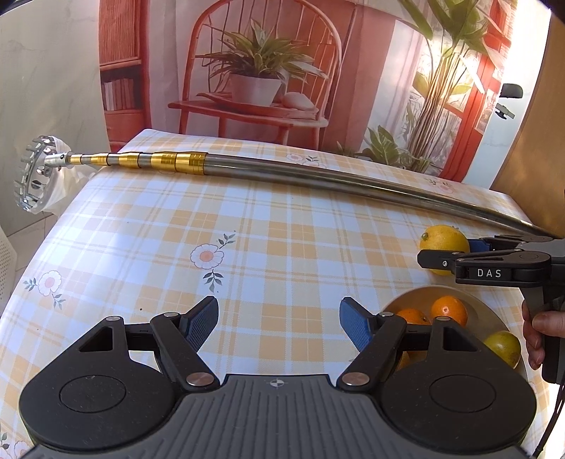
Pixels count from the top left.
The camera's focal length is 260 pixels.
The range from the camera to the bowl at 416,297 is 21 centimeters.
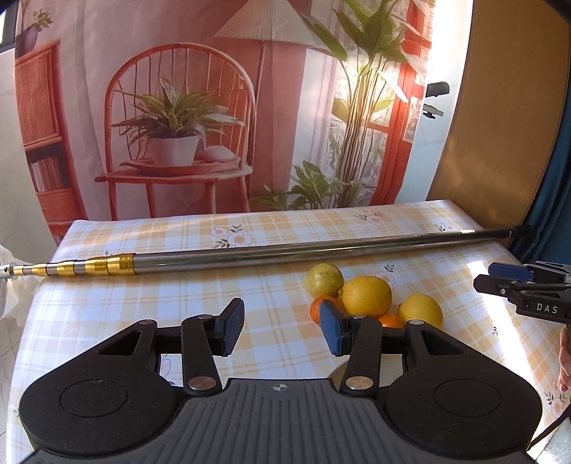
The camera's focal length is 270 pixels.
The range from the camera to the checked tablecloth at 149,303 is 29 centimeters.
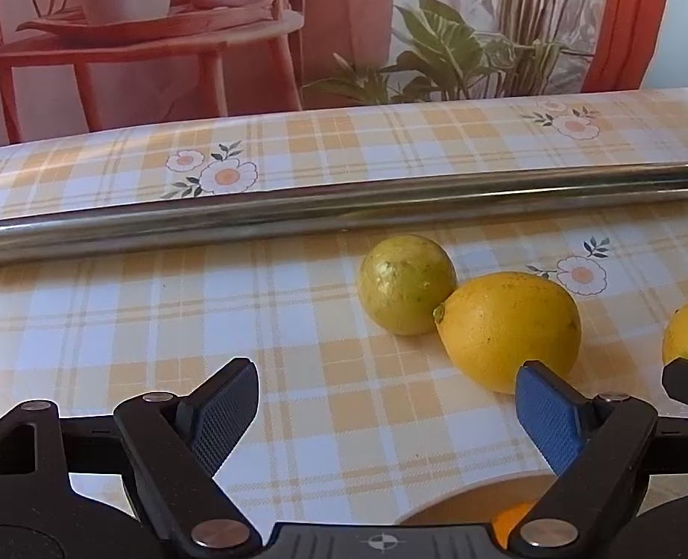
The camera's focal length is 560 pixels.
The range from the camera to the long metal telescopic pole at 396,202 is 31 centimeters.
